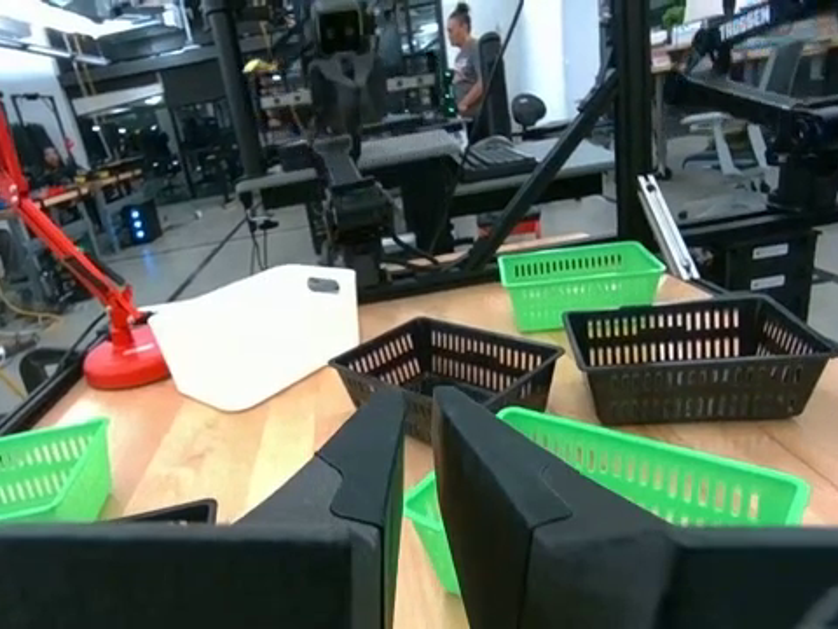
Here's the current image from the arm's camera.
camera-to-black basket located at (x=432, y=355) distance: 52.7cm.
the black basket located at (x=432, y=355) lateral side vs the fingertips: Right.
